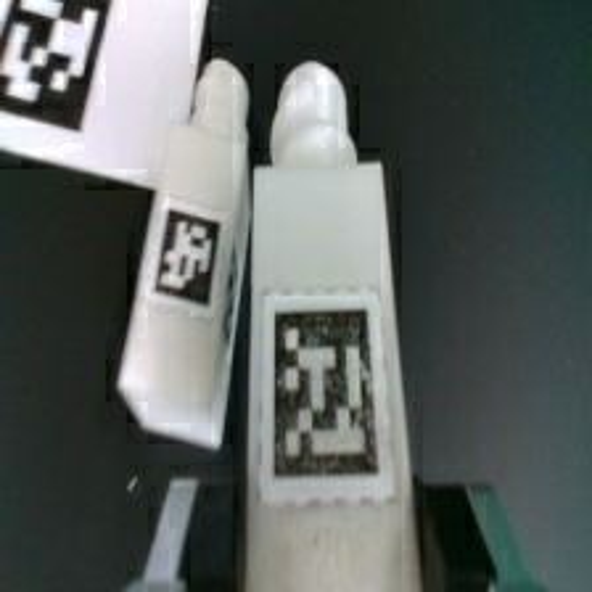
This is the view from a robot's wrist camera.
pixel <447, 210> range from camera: 20 cm
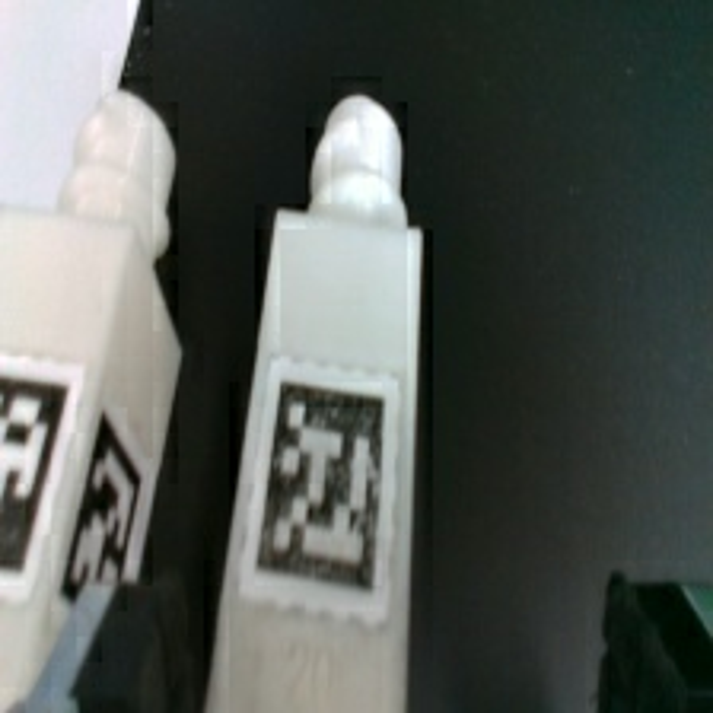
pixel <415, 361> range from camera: 9 cm
